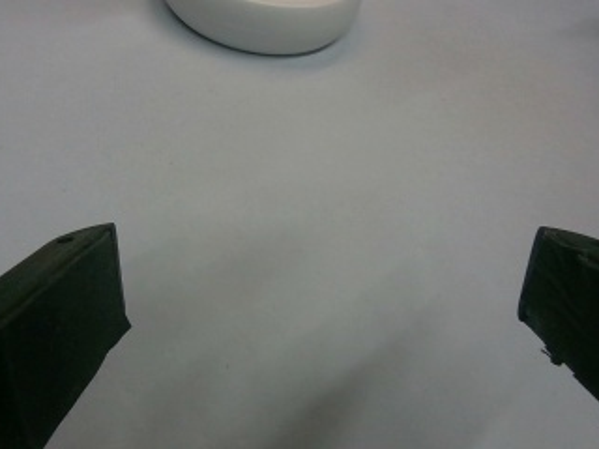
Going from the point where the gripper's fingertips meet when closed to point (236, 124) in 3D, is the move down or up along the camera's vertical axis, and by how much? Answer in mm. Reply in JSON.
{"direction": "up", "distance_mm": 54}

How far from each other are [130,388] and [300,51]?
184 mm

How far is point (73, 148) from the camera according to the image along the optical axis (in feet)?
0.526

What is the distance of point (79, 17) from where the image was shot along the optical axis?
20.9cm

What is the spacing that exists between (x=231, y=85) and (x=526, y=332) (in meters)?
0.170

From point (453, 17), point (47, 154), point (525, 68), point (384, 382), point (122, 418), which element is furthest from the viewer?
point (453, 17)

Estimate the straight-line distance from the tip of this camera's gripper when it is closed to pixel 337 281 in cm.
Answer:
4.2

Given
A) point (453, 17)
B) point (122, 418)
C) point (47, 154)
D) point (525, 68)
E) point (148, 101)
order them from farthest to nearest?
point (453, 17) > point (525, 68) > point (148, 101) > point (47, 154) > point (122, 418)

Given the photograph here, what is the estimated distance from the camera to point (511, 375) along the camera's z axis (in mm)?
146

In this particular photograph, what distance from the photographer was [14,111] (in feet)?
0.540

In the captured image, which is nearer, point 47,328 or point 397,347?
point 47,328

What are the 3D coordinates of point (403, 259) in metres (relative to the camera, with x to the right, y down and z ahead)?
(0.041, 0.014, 0.164)

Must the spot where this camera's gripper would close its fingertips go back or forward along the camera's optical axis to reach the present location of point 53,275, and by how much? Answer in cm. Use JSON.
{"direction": "back", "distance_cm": 4.7}

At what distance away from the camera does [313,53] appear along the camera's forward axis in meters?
0.232

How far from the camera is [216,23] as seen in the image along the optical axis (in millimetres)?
205

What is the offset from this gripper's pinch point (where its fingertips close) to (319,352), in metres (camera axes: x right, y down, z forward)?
(0.002, 0.035, 0.021)

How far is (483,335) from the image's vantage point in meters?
0.152

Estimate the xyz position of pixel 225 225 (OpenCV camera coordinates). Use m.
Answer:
(-0.029, 0.000, 0.155)

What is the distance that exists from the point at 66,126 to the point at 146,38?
0.243 ft

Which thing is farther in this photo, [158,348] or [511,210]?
[511,210]

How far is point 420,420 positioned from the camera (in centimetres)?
13.0

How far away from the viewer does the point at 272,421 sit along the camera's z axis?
12.0 cm

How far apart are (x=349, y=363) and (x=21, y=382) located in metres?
0.098

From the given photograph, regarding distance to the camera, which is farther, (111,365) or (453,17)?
(453,17)

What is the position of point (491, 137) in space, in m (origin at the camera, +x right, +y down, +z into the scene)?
(0.103, -0.047, 0.222)

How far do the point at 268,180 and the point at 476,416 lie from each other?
0.115 metres
